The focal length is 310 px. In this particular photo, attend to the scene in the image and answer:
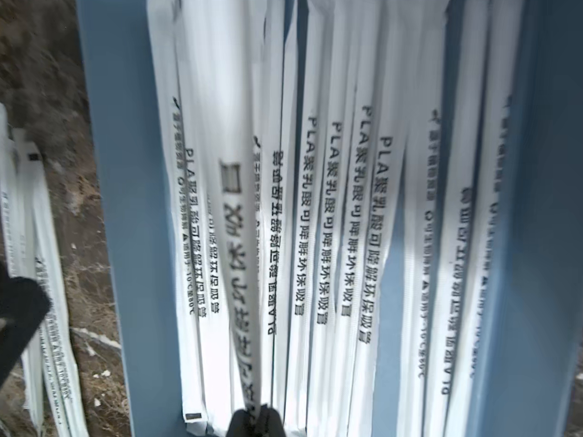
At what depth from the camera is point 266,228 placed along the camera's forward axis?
0.522 ft

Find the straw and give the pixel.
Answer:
(229, 150)

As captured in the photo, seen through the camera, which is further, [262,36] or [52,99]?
[52,99]

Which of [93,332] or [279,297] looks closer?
[279,297]

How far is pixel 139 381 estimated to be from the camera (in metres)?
0.16

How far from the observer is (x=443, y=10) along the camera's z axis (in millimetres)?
133

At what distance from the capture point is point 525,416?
0.435 feet

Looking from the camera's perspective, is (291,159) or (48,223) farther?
(48,223)

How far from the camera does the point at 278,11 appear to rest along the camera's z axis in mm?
143

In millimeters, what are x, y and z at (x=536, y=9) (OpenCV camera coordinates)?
(86, -69, 130)

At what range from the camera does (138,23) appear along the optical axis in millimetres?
147

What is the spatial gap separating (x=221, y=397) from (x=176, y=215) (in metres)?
0.11

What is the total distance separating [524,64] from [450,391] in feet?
0.43

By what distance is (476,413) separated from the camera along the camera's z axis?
155mm

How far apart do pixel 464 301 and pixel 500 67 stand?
0.09 meters

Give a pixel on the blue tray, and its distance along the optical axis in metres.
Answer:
(109,197), 0.142 metres

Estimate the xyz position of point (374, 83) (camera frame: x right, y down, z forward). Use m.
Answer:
(0.033, -0.052, 0.141)

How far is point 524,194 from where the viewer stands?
0.14 meters

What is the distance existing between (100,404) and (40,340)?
6.8 cm
